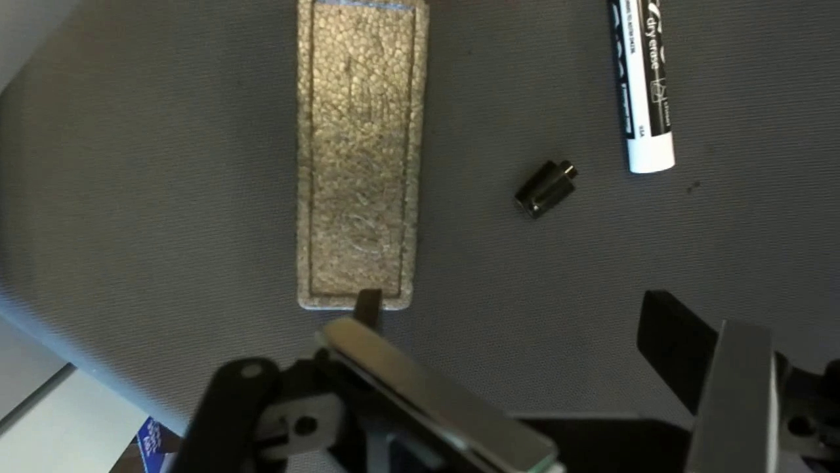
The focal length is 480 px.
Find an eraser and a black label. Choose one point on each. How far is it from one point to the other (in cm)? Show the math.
Eraser: pixel (357, 151), depth ≈ 19.8 cm
Black label: pixel (657, 73), depth ≈ 21.2 cm
Offset in the image plane ≈ 13.5 cm
Depth offset = 21.2 - 19.8 = 1.4 cm
Straight-line distance = sqrt(offset in the image plane^2 + depth offset^2) = sqrt(13.5^2 + 1.4^2) = 13.6 cm
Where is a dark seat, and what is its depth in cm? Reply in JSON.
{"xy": [165, 198], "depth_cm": 22.2}
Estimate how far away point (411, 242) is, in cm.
20.8
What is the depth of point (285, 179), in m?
0.22
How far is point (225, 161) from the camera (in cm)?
21.9
